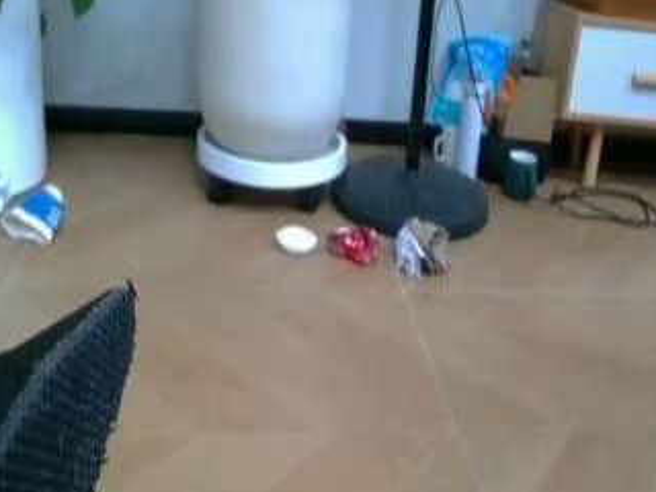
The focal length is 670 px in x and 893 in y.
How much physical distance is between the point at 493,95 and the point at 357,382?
42.15 inches

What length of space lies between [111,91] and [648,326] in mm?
1588

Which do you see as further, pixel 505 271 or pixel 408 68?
pixel 408 68

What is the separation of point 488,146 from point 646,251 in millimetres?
498

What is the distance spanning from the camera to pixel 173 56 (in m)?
2.054

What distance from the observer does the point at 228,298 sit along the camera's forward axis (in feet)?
4.360

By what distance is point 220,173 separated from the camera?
5.394 ft

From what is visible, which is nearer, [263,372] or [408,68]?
[263,372]

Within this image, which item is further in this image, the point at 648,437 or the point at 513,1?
the point at 513,1

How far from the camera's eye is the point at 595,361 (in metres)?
1.242

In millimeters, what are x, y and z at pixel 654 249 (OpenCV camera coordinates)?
(852, 7, 1684)

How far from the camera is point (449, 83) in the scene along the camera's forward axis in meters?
2.073

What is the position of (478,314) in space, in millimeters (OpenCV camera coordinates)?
(313, 107, 1351)

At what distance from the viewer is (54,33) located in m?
2.011

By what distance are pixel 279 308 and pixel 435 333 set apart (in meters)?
0.310

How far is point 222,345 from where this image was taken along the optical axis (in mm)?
1195

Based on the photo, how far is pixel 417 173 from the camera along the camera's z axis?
177.1 centimetres

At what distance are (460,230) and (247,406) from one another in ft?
2.475

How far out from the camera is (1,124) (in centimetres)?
157.6

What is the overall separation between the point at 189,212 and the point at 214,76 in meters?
0.253

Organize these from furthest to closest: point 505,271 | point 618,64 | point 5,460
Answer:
point 618,64, point 505,271, point 5,460

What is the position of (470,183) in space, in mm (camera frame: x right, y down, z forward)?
(397, -128, 1825)

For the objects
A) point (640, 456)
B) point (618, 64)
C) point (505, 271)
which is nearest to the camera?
point (640, 456)
